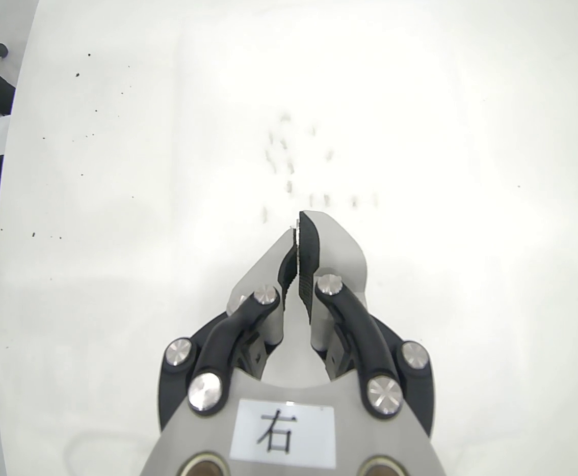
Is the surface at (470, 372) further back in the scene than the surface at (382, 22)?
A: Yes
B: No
B
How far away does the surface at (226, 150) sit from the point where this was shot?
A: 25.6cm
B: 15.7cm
B
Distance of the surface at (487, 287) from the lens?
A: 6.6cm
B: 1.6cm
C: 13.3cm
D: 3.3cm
C
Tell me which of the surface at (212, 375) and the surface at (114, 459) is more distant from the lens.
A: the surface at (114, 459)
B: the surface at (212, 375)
A
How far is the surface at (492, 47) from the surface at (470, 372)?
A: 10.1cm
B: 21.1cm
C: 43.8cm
B
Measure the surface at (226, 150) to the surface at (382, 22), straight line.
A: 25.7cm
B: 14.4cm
B
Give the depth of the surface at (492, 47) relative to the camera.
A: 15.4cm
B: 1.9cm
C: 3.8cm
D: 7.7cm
A
